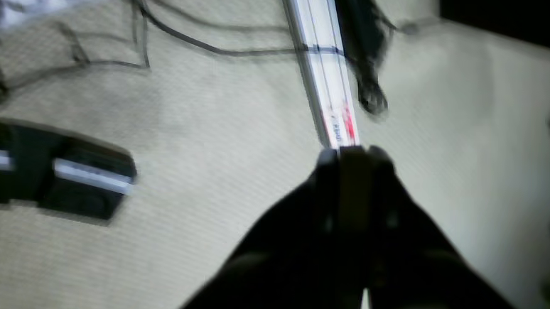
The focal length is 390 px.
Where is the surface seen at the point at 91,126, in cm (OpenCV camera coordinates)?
(-27.8, -4.2, 66.9)

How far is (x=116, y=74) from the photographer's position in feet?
2.131

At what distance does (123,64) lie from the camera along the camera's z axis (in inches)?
25.50

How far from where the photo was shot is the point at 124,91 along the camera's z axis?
66.2 cm

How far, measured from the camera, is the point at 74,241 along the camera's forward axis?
736 millimetres

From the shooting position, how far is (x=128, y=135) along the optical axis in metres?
0.692

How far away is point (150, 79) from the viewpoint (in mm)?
668

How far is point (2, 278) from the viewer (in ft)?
2.370

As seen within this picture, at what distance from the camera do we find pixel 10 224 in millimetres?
687

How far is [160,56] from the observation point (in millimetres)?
658
